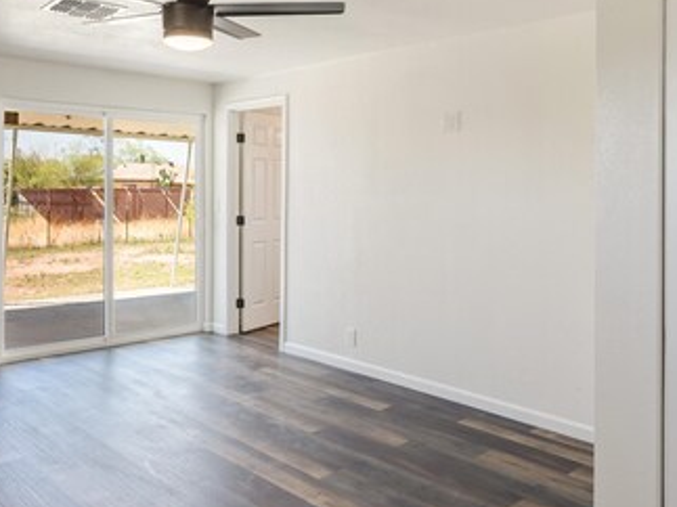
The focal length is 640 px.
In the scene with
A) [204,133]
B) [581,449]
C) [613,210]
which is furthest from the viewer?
[204,133]

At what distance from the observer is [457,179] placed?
4.33 metres

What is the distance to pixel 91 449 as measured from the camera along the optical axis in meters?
3.63

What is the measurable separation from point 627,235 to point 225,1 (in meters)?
2.36

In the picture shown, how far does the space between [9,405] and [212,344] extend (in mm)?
1964

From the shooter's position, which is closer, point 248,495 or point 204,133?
point 248,495

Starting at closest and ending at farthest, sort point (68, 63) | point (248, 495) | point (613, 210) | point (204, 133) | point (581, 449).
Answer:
point (613, 210) < point (248, 495) < point (581, 449) < point (68, 63) < point (204, 133)

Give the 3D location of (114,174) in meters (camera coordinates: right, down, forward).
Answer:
(-2.02, -0.72, 5.70)

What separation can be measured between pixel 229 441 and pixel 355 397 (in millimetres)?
1089

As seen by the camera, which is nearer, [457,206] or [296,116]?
[457,206]

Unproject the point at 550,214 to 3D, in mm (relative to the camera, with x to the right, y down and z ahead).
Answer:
(1285, -246, 3881)

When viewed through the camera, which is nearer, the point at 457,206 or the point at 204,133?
the point at 457,206

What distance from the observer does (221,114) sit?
6196 mm

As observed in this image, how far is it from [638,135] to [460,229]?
6.86 feet

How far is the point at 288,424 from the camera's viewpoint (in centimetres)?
403

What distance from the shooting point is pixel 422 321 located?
4.66 metres

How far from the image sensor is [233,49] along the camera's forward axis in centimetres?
456

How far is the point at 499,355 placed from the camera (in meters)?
4.22

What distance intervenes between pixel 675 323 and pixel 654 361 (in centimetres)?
16

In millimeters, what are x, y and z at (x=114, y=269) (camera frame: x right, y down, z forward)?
(-2019, 123, 5804)

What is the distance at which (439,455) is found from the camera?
3606 mm

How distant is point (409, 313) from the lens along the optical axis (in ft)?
15.6

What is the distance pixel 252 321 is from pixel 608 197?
15.2 feet
